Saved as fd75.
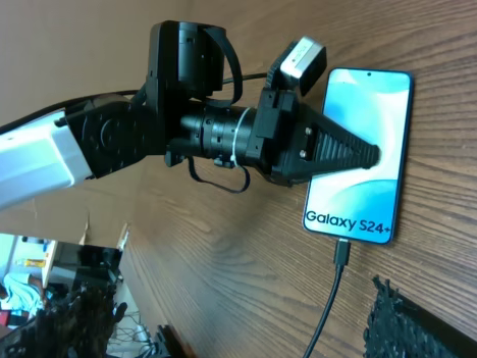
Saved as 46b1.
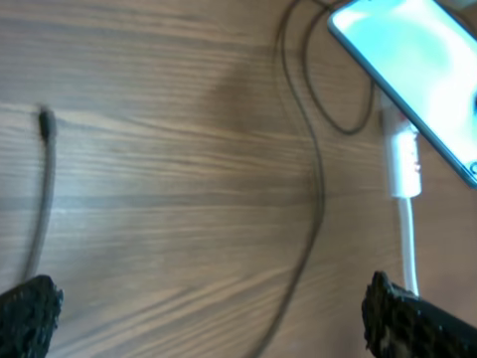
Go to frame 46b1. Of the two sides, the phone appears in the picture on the right.
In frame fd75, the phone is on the right.
